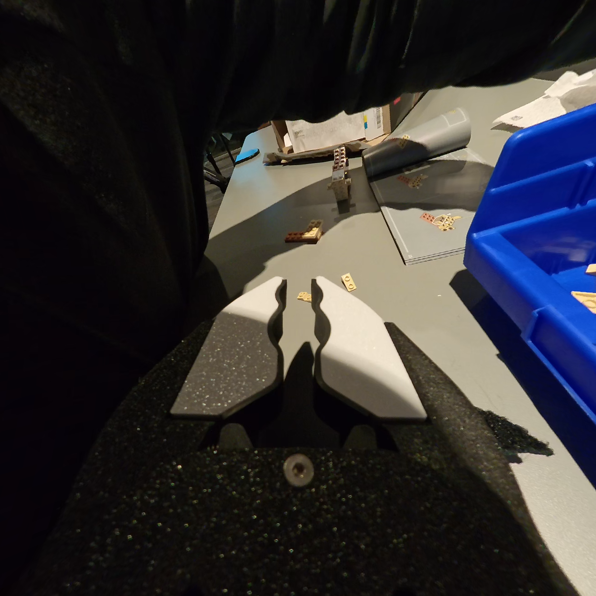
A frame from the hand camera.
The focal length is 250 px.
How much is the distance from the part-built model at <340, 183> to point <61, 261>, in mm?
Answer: 289 mm
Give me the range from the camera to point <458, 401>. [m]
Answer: 0.068 m
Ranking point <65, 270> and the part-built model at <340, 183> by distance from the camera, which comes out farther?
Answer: the part-built model at <340, 183>
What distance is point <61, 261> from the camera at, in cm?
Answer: 12.7 cm
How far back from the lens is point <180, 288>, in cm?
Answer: 24.4 cm
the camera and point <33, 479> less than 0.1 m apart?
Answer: no
